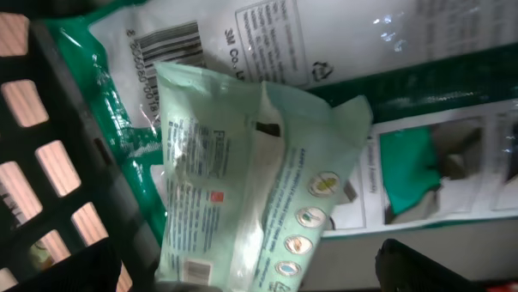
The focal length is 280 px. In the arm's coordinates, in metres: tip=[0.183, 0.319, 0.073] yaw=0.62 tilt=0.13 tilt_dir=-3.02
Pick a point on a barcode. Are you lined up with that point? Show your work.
Barcode: at (196, 271)
Spot straight below the gripper: (254, 186)
Offset right in the picture ~ -0.030 m
Offset up in the picture ~ -0.049 m
Picture right, in the arm's axes = (cos(yaw), sin(yaw)) = (cos(0.62), sin(0.62)) = (0.814, 0.581)
Picture up, in the arm's axes = (-sin(yaw), cos(yaw)) = (-0.581, 0.814)
Move = offset right * picture right + offset up * picture up = -0.030 * (0.814, 0.581) + (-0.049) * (-0.581, 0.814) = (0.004, -0.057) m
New position = tip + move = (0.183, 0.319) + (0.004, -0.057) = (0.187, 0.262) m
Distance to move = sqrt(0.004**2 + (-0.057)**2) = 0.057 m
Lined up (within 0.02 m)? 0.057 >= 0.02, so no
